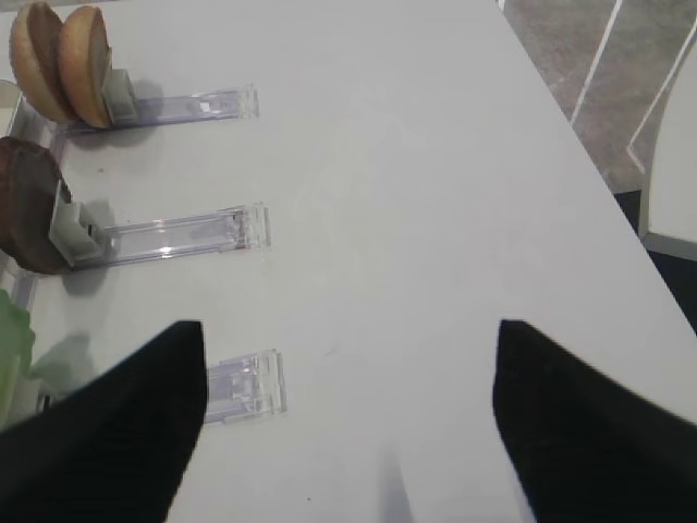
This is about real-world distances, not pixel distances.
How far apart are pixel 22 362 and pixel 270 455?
0.435 ft

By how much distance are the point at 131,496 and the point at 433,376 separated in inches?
9.84

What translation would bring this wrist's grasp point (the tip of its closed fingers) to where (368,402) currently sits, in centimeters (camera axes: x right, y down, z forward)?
(1.0, 6.5, 18.2)

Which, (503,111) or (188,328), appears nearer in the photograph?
(188,328)

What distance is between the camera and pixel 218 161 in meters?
0.423

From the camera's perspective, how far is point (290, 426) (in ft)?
0.965

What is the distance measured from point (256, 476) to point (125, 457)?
0.714ft

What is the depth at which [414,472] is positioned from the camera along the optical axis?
11.25 inches

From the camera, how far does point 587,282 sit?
0.365 m

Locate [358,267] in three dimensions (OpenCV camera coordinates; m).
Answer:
(0.005, 0.015, 0.362)

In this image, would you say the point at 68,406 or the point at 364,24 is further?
the point at 364,24

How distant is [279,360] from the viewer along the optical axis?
316 millimetres

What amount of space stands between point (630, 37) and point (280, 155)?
71.24 inches

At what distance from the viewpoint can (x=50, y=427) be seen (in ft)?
0.243

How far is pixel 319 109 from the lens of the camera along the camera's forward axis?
1.538 feet

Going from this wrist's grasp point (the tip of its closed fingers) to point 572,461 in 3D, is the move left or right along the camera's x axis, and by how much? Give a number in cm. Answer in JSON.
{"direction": "right", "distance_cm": 3.6}

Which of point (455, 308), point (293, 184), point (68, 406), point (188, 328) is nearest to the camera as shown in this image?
point (68, 406)

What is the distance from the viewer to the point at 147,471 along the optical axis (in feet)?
0.295

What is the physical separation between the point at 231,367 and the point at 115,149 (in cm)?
21.8

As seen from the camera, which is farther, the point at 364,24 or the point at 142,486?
the point at 364,24

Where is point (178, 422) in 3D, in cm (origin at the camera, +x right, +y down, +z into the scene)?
(-3.4, 3.4, 10.3)

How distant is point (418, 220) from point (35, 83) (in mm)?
281

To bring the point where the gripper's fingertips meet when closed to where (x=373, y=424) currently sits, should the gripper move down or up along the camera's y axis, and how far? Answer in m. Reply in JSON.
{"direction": "down", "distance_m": 0.075}

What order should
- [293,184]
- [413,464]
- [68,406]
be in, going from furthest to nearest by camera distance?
[293,184] > [413,464] > [68,406]

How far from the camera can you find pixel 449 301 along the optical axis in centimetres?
34.9

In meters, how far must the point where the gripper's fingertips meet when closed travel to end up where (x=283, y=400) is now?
0.194

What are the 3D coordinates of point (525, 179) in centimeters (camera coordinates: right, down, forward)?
(13.8, -5.2, 42.4)
